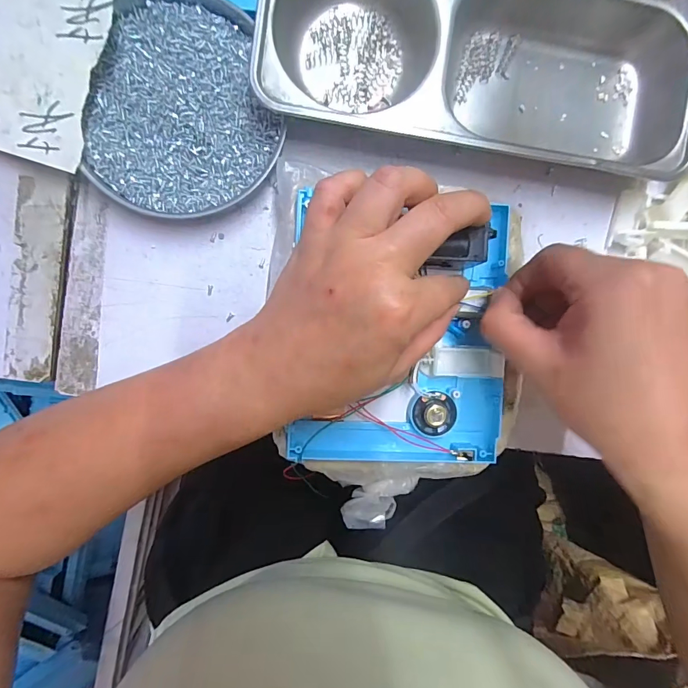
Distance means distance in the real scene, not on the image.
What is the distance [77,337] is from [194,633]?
198mm

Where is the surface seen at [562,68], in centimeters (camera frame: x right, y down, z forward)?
(15.3, -19.4, 28.5)

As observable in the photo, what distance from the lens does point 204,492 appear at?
36.8 cm

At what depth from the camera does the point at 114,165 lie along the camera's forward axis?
0.255 m

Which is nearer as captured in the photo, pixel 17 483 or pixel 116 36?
pixel 17 483

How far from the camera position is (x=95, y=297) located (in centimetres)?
27.7

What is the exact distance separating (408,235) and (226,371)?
0.108 metres

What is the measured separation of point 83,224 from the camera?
0.893ft

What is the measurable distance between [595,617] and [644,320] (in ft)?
1.744

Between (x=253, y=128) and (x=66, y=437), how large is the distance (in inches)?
8.39

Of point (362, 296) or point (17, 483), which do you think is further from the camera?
point (17, 483)

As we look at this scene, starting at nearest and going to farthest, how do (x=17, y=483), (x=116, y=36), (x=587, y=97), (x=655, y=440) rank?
1. (x=655, y=440)
2. (x=17, y=483)
3. (x=116, y=36)
4. (x=587, y=97)

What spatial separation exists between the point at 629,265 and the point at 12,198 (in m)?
0.354

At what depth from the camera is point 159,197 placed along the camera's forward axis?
0.263 metres

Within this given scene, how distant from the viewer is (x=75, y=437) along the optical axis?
0.668ft

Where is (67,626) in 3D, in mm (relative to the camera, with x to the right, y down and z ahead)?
(-364, 373, 534)

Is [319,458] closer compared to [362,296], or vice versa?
[362,296]

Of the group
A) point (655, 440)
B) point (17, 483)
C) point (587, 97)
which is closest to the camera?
point (655, 440)

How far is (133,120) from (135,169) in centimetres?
3.1

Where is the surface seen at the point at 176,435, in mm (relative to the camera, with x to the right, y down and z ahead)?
(-81, 44, 195)

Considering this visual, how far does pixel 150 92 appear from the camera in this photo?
257mm

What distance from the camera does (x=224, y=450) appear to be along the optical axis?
0.205 meters

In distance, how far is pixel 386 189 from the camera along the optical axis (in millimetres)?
178
